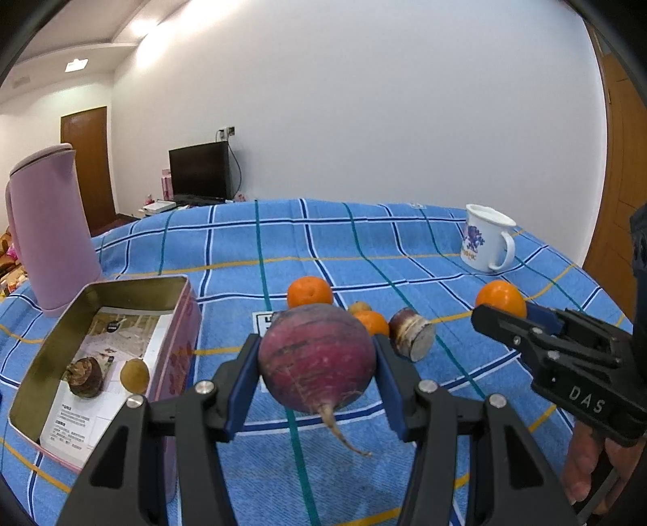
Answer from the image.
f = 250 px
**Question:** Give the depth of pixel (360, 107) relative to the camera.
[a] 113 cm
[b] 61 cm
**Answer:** [a] 113 cm

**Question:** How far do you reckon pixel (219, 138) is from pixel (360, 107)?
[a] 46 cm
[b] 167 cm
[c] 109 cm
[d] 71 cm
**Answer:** [c] 109 cm

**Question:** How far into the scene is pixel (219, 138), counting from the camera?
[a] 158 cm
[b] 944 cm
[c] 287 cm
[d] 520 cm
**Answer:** [a] 158 cm

